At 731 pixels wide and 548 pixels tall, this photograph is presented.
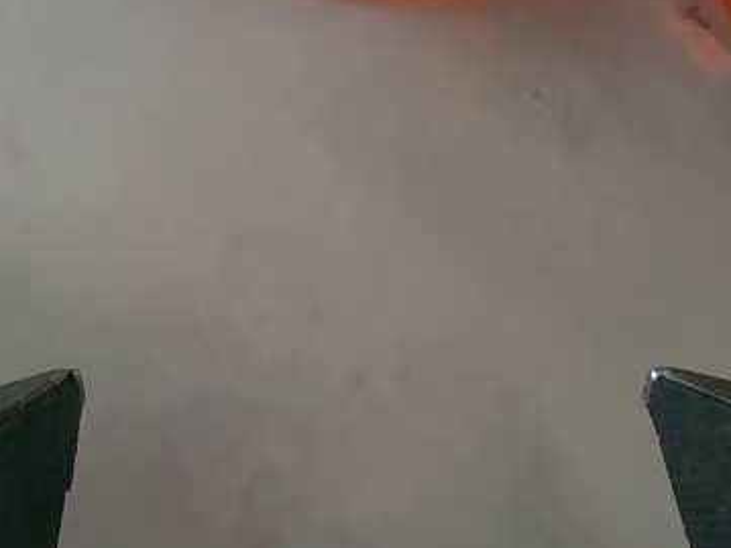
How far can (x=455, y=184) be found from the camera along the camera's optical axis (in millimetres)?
165

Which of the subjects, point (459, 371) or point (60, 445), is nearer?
point (60, 445)

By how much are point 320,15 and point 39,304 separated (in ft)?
0.32

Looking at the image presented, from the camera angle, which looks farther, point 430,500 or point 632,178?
point 632,178

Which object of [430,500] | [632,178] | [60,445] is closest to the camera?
[60,445]

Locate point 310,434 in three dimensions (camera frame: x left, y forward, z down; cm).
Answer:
(0.9, 12.9, 2.6)

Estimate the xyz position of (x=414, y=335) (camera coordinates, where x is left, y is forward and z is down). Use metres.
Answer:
(-0.008, 0.143, 0.011)

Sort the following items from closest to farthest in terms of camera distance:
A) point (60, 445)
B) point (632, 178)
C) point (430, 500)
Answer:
1. point (60, 445)
2. point (430, 500)
3. point (632, 178)

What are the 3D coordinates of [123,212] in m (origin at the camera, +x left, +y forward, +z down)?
(0.046, 0.152, -0.012)

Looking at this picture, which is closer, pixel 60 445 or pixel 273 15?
pixel 60 445

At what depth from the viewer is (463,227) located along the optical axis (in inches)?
6.25

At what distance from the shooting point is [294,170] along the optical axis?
16.3cm

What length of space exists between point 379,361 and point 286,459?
0.03m

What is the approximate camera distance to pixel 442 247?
0.15m

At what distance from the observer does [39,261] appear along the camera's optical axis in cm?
14.2

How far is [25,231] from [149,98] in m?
0.04

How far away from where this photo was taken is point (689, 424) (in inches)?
3.73

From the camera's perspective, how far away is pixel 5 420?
0.243ft

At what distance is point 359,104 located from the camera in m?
0.18

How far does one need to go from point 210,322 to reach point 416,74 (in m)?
0.08

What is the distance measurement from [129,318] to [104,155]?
4.0 cm

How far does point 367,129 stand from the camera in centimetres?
17.2

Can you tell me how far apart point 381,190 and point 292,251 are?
24 millimetres
